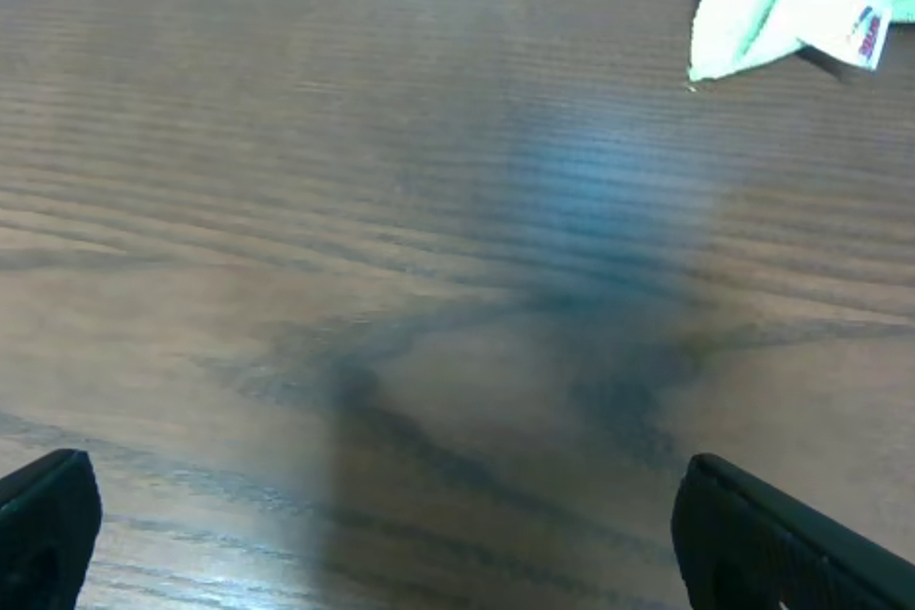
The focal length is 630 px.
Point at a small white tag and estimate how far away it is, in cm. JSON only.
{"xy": [838, 18], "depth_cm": 23.9}
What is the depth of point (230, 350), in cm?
21.3
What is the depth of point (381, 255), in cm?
22.2
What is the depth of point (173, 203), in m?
0.239
